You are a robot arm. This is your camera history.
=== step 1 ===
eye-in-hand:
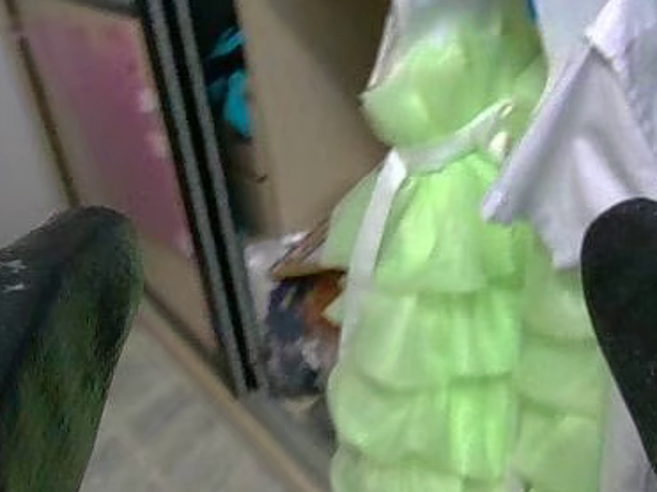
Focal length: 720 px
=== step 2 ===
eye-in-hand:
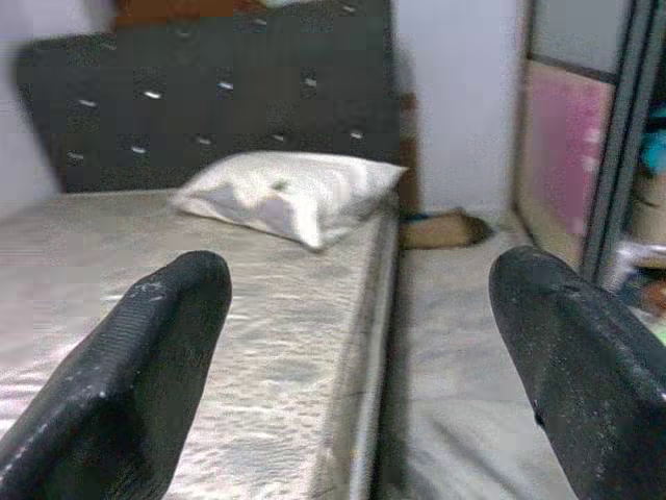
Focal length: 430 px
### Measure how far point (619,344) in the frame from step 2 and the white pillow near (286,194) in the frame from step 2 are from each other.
Around 1004 millimeters

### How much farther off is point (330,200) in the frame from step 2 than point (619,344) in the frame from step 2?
Around 973 millimeters

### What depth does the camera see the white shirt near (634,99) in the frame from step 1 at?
Around 498 millimeters

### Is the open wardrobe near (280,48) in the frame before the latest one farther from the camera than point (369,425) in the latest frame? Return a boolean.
True

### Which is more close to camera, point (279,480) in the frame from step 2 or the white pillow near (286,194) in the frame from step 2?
Point (279,480) in the frame from step 2

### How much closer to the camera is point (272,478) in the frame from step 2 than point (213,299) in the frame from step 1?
566 millimeters

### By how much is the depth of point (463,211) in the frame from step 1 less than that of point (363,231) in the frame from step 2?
386 millimeters

